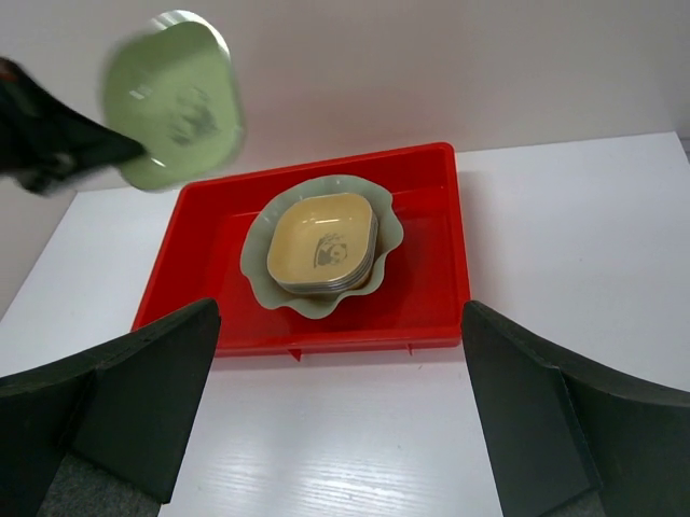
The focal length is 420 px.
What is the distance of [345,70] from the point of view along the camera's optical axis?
1.866 feet

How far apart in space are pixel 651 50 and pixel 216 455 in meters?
0.71

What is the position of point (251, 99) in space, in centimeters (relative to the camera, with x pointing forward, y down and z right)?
(62.9, -23.3, -15.3)

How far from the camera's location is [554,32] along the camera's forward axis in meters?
0.49

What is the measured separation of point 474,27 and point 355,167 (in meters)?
0.24

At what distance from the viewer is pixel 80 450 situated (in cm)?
7.6

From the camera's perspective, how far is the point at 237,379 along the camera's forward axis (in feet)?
1.83

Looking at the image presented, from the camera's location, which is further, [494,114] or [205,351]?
[494,114]

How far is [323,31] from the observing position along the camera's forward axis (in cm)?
52.5

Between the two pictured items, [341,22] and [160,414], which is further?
[341,22]

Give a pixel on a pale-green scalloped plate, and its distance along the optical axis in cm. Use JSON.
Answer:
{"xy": [325, 306], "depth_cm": 52.7}

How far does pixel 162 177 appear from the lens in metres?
0.39

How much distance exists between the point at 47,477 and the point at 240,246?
632 millimetres

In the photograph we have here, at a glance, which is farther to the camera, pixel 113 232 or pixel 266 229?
pixel 113 232

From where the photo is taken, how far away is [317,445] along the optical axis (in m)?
0.48

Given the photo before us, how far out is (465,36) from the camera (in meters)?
0.51

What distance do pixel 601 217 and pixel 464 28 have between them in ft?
0.97

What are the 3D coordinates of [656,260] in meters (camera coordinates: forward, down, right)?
(0.501, 0.006, 0.361)
